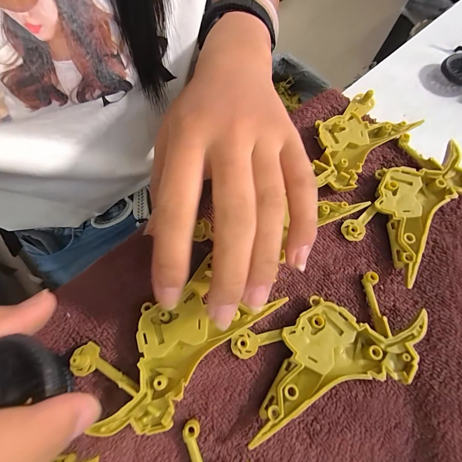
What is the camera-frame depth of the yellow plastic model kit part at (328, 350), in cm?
13.7
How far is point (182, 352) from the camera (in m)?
0.13
